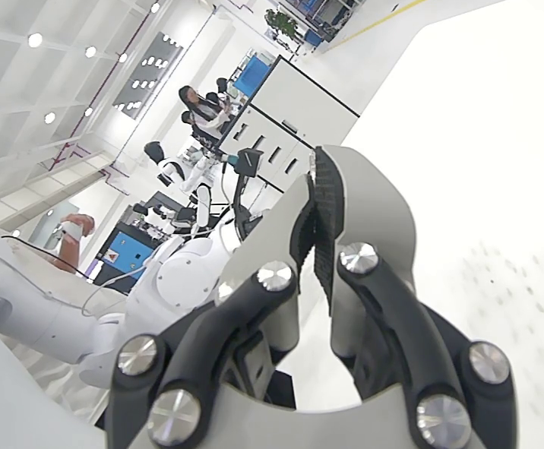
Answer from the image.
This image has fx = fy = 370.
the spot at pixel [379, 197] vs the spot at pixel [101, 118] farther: The spot at pixel [101, 118].
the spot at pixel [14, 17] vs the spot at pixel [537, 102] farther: The spot at pixel [14, 17].
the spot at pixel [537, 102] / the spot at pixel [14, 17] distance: 4.76 m.
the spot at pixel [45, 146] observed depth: 5.53 m.
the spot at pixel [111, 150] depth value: 6.06 m.
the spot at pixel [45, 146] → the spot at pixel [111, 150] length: 0.95 m.
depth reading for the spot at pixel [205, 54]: 5.71 m.
